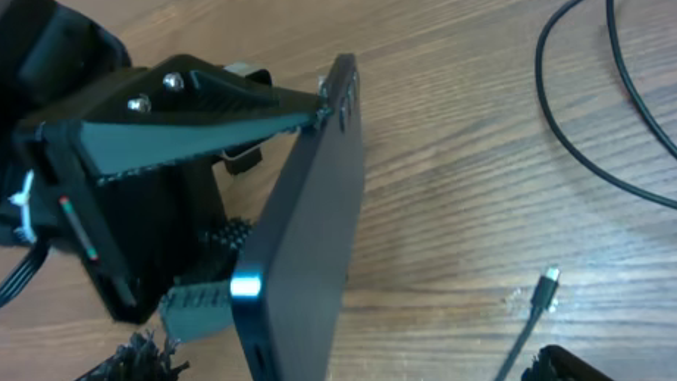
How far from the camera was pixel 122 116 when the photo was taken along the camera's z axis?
0.529 ft

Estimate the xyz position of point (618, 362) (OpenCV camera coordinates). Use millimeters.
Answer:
(170, 104, 278)

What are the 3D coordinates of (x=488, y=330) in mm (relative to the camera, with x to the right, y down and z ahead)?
(102, 95, 319)

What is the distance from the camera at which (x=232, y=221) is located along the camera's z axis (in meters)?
0.256

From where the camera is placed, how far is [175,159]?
0.546 feet

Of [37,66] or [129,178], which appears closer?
[129,178]

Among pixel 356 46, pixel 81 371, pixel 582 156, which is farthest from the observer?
pixel 81 371

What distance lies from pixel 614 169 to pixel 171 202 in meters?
0.277

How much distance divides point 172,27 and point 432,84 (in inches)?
14.02

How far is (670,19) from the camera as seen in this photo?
32.1 cm

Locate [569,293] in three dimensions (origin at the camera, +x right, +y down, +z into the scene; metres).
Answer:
(0.150, 0.067, 0.302)

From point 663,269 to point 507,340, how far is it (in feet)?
0.344

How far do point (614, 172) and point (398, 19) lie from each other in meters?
0.227

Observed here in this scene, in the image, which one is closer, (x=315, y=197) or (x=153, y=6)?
(x=315, y=197)

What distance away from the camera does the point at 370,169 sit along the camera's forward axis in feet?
1.305

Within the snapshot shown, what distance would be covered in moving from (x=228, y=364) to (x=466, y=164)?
0.258 metres

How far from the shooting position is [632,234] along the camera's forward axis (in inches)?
11.60

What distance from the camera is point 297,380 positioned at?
12.7 centimetres

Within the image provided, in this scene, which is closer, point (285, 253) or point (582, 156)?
point (285, 253)

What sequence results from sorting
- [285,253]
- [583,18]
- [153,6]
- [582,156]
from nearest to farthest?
1. [285,253]
2. [582,156]
3. [583,18]
4. [153,6]

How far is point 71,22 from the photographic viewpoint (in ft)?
0.843

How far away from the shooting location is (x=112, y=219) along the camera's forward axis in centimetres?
18.1

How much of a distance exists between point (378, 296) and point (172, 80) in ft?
0.777
